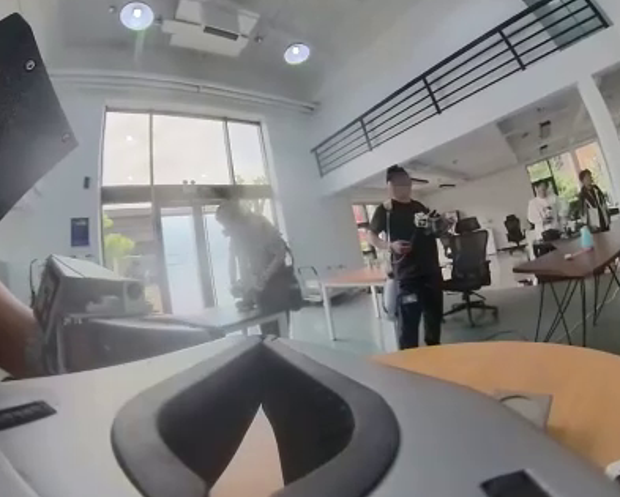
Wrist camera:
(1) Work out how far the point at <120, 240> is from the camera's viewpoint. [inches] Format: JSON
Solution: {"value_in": 160.6}
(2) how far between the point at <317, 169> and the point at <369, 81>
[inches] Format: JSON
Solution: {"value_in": 120.6}
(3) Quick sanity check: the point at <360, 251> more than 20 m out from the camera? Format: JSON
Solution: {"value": false}
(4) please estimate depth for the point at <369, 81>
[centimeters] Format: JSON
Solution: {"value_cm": 535.5}
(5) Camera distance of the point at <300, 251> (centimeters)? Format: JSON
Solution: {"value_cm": 656.1}
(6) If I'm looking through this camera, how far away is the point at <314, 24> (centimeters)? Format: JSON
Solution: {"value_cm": 474.0}
